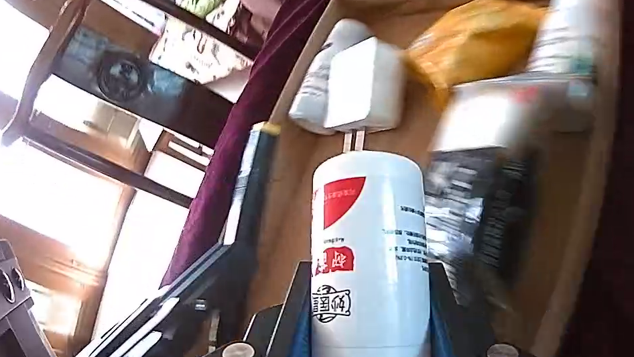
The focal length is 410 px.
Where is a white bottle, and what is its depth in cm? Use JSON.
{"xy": [370, 263], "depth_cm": 8.9}
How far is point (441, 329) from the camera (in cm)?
8.7
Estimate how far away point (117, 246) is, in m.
2.535
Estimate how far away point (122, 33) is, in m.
2.441
